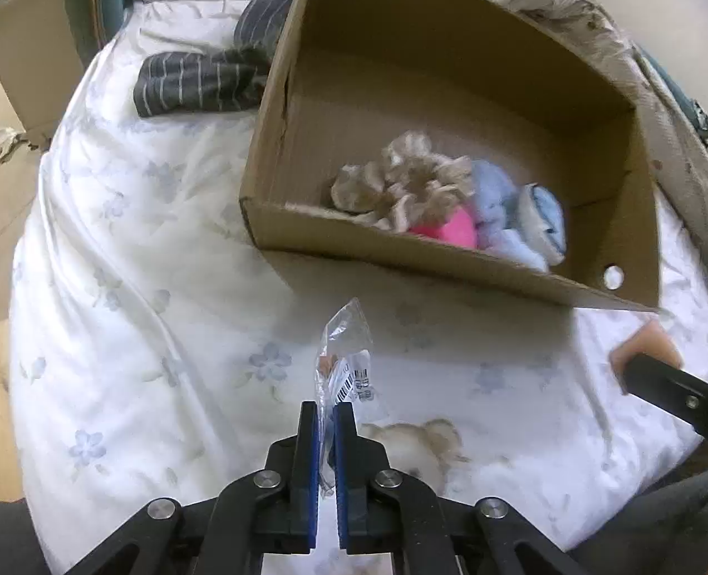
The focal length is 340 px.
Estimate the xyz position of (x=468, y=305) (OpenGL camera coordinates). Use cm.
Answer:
(8.0, -1.1, -23.0)

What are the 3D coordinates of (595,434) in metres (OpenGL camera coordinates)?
(0.208, -0.115, -0.217)

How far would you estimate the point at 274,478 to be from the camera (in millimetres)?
74

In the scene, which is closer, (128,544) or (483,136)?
(128,544)

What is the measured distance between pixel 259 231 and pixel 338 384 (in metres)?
0.08

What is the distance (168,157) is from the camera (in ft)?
0.70

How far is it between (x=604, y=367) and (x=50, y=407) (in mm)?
419

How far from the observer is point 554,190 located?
0.28m

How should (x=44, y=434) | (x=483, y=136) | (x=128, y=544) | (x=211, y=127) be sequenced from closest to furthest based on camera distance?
(x=128, y=544) < (x=44, y=434) < (x=211, y=127) < (x=483, y=136)

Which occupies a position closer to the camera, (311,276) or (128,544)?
(128,544)

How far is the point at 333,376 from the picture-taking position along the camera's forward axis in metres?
0.12

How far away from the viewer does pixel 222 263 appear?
0.622 feet

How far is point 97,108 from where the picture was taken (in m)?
0.22

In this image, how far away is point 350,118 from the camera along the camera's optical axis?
0.23 meters

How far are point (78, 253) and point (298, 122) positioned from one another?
0.17 meters

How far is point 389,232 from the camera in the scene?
0.423 feet

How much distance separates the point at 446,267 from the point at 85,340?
8.27 inches
